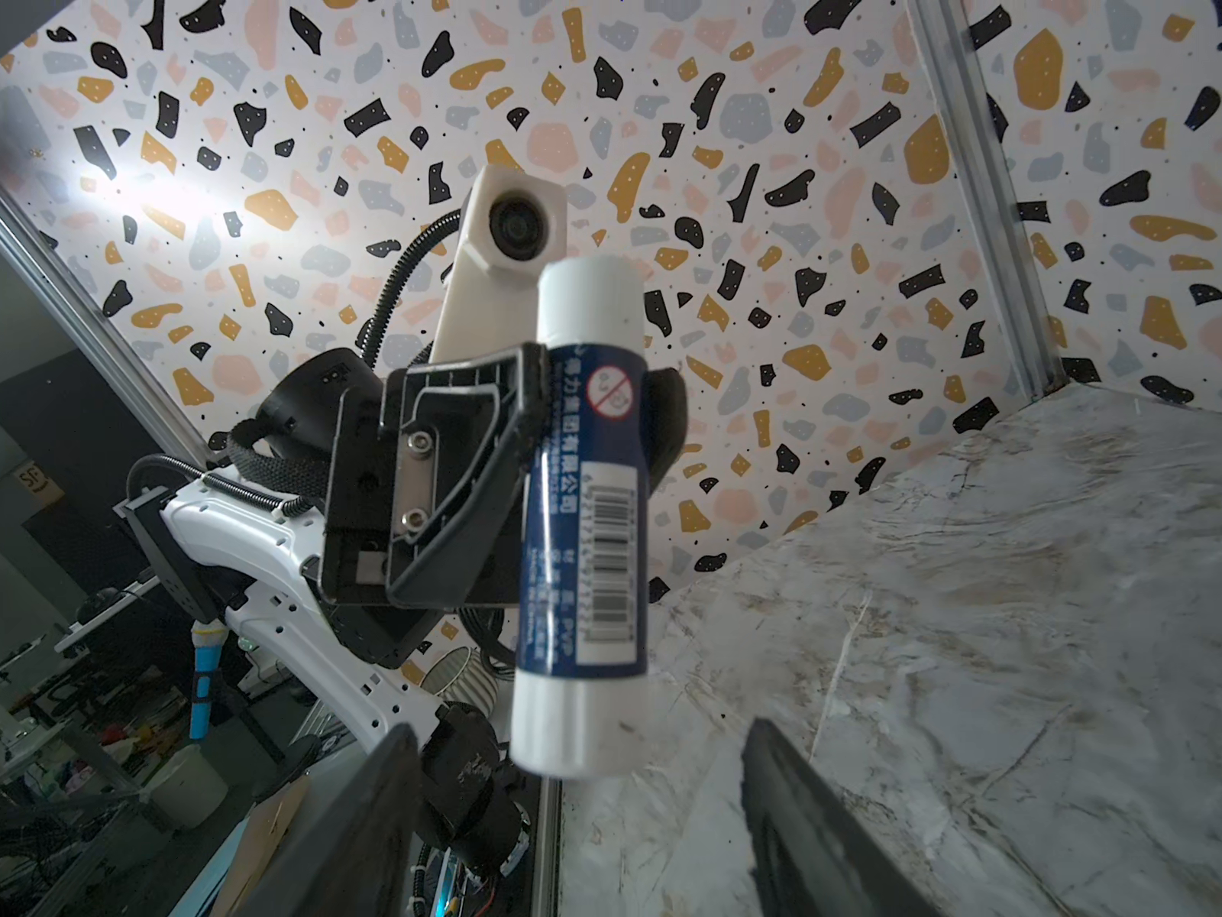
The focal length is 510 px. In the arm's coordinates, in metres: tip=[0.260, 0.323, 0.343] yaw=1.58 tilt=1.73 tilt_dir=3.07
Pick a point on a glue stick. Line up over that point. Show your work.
Glue stick: at (586, 516)
Where the gripper would land: (576, 748)
Gap right in the image ≈ 0.020 m
Gap up in the image ≈ 0.007 m
Image right, in the arm's axes = (cos(yaw), sin(yaw)) = (cos(1.58), sin(1.58)) = (-0.009, 1.000)
Image up, in the arm's axes = (-sin(yaw), cos(yaw)) = (-1.000, -0.009)
Move = gap right × image right + gap up × image up = 0.020 × (-0.009, 1.000) + 0.007 × (-1.000, -0.009) = (-0.007, 0.020) m
New position = tip + move = (0.260, 0.323) + (-0.007, 0.020) = (0.253, 0.343) m
Distance to move = √((-0.007)² + 0.020²) = 0.021 m
Lined up before the move (within 0.02 m)? 0.021 ≥ 0.02, so no
